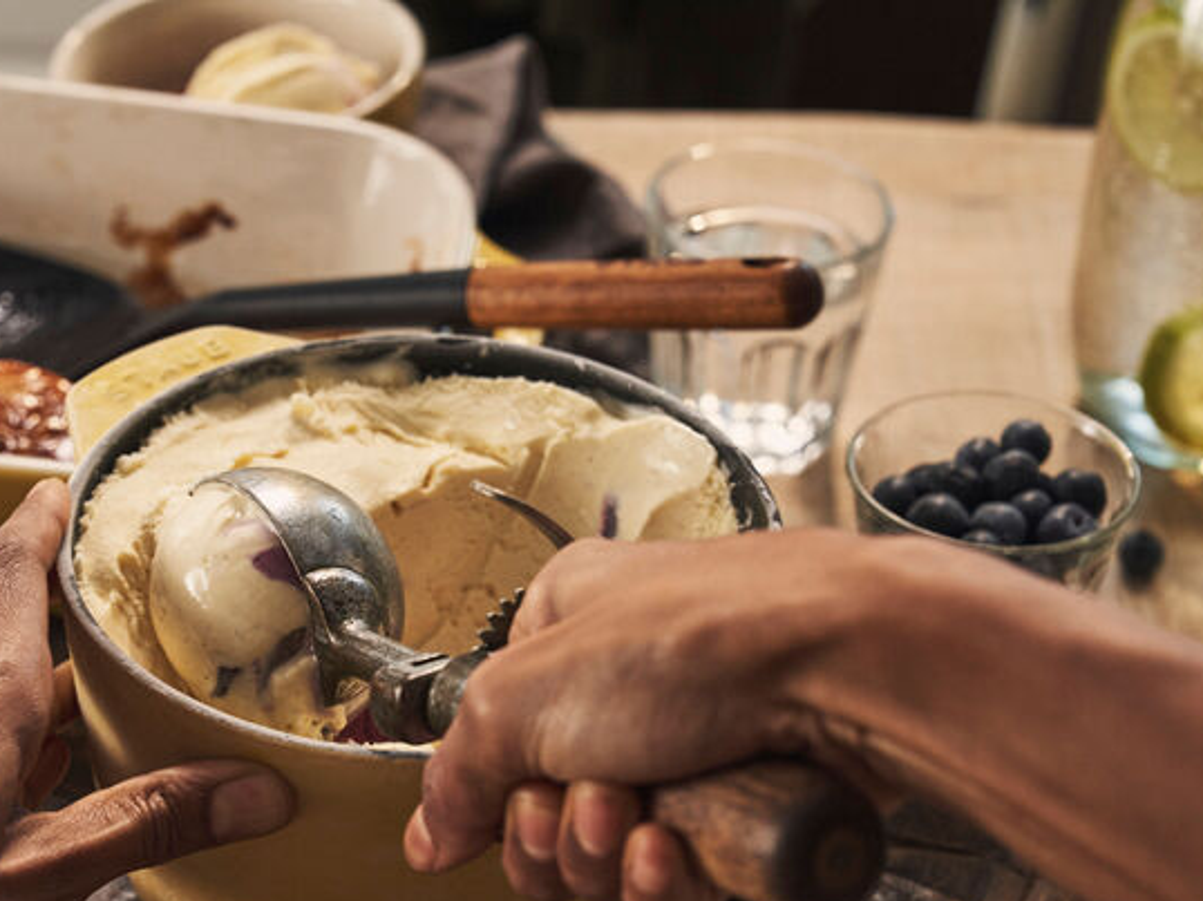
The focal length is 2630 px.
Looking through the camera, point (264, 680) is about 591 mm away.
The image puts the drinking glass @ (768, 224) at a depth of 855 mm.
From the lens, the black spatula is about 836 mm away.
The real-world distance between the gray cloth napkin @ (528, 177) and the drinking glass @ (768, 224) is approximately 87 mm.
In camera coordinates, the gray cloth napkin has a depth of 893 mm.
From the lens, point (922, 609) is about 476 mm away.
